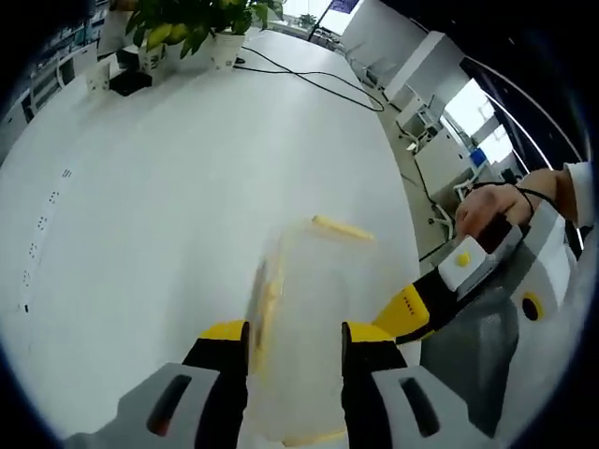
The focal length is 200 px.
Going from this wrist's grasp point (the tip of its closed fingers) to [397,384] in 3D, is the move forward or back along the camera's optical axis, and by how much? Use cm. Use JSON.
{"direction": "back", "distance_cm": 7.8}

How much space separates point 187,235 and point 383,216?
0.286 m

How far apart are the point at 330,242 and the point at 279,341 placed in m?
0.132

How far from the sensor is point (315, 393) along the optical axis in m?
0.158

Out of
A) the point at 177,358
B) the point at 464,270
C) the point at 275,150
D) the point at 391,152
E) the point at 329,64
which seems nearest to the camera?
the point at 464,270

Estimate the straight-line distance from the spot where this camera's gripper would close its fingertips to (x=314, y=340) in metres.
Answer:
0.090

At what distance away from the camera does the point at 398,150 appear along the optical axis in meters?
2.389

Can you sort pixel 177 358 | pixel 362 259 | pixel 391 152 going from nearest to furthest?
1. pixel 177 358
2. pixel 362 259
3. pixel 391 152

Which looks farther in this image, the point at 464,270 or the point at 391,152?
the point at 391,152

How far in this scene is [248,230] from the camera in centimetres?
21.0

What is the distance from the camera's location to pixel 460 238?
102 mm

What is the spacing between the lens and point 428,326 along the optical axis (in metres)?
0.121

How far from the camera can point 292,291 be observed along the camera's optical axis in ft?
0.657

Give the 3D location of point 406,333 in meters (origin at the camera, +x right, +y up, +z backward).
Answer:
(0.071, -0.066, -0.101)

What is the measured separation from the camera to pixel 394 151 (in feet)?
7.597

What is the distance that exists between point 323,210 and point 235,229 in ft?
0.389

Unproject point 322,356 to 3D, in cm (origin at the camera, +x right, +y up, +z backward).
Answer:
(2.8, -13.3, -18.0)

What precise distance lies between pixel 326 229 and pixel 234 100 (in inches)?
11.53

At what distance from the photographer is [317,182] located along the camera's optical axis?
11.02 inches

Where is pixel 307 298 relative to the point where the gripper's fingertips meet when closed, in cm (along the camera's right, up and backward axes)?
(1.5, -2.1, -7.8)

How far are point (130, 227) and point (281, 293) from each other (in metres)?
0.179

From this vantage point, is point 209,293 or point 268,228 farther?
point 268,228

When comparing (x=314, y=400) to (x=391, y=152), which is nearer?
(x=314, y=400)

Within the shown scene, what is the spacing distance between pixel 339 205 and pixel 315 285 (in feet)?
0.403

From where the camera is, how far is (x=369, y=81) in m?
2.150

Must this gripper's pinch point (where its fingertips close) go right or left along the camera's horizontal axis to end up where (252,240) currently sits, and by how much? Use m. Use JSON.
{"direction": "left", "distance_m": 0.044}

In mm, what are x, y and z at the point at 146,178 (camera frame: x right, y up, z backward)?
(-182, 65, -184)
